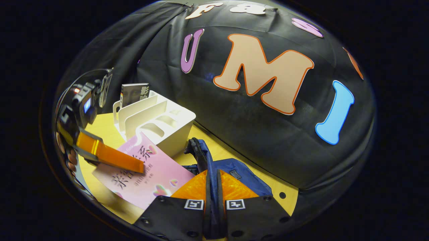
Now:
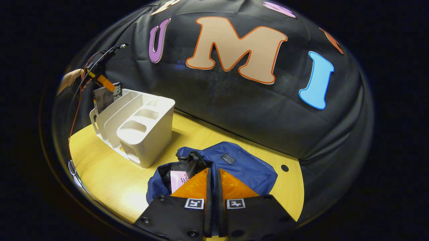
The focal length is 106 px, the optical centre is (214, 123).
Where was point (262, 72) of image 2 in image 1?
[283, 101]
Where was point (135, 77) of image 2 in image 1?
[164, 82]
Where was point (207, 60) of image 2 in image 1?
[234, 81]
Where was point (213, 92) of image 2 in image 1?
[233, 113]
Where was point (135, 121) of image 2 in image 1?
[155, 124]
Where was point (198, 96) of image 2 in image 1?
[219, 114]
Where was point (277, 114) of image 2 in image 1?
[289, 145]
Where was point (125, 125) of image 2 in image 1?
[145, 125]
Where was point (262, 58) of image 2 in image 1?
[286, 86]
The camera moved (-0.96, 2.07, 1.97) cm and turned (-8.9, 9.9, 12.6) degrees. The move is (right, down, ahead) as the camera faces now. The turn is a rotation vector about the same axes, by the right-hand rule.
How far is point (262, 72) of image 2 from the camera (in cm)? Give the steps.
Same point in image 1: (283, 101)
Lens distortion: too large to triangulate
Depth ≈ 30.5 cm
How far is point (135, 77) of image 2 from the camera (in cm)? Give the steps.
Same point in image 1: (164, 82)
Lens distortion: too large to triangulate
Depth ≈ 55.6 cm
